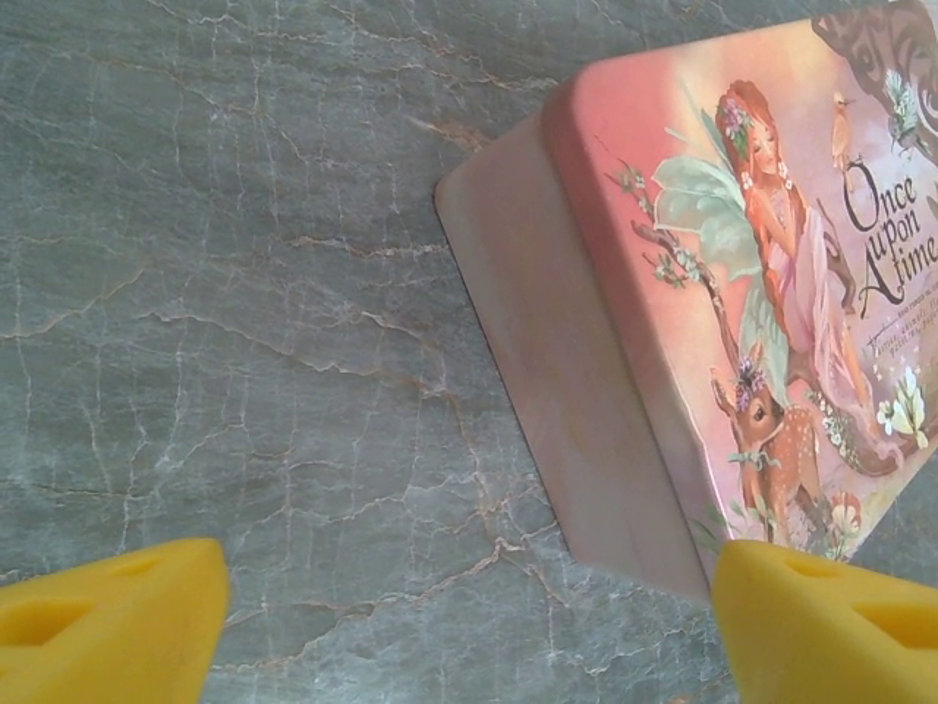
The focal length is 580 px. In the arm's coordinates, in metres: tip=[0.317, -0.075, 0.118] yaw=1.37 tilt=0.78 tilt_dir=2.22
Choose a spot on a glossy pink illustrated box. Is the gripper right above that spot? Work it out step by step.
Glossy pink illustrated box: at (695, 248)
Going straight down, the gripper lands at: (288, 493)
Error right in the image ≈ 0.091 m
Error up in the image ≈ 0.071 m
Image right, in the arm's axes = (cos(yaw), sin(yaw)) = (cos(1.37), sin(1.37)) = (0.199, 0.980)
Image up, in the arm's axes = (-sin(yaw), cos(yaw)) = (-0.980, 0.199)
Move = error right × image right + error up × image up = 0.091 × (0.199, 0.980) + 0.071 × (-0.980, 0.199) = (-0.051, 0.103) m
Target = tip + move = (0.317, -0.075) + (-0.051, 0.103) = (0.266, 0.028) m
Distance to move = √((-0.051)² + 0.103²) = 0.115 m
Lined up (within 0.02 m)? 0.115 ≥ 0.02, so no
